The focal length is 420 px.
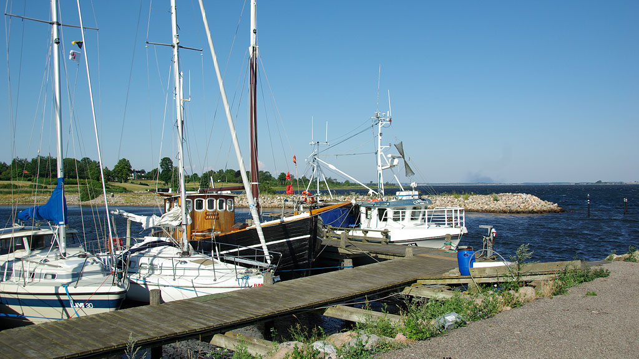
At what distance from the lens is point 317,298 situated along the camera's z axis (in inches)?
439

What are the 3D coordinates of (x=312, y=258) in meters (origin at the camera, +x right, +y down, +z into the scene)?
(-0.30, 3.26, 17.30)

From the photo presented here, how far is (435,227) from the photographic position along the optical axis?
78.9ft

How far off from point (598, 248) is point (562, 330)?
90.5ft

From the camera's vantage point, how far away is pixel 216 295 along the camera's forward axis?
11.5 meters

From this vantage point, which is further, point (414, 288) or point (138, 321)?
point (414, 288)

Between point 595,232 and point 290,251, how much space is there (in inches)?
1400

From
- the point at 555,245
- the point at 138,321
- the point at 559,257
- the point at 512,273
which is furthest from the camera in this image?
the point at 555,245

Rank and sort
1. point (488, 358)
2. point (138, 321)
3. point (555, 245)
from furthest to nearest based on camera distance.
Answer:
point (555, 245), point (138, 321), point (488, 358)

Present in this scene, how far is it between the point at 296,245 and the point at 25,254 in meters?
9.49

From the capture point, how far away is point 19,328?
870 centimetres

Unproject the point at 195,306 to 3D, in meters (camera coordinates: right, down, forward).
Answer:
(-3.10, 3.17, 10.46)

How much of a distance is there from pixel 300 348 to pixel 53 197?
10.1 metres

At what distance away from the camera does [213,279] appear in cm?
1317

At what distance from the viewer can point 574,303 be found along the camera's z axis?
9.62m

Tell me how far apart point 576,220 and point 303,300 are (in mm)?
50204

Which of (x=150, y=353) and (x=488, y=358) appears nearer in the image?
(x=488, y=358)

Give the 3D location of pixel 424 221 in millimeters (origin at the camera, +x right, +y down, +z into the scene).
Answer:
(6353, 2545, 25281)

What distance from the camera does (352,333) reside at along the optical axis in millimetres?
8148

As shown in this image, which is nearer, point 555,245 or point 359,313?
point 359,313

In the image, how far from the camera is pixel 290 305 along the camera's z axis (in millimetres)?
10555

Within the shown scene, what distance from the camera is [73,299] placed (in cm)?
1159

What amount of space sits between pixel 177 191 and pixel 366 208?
12.2 m
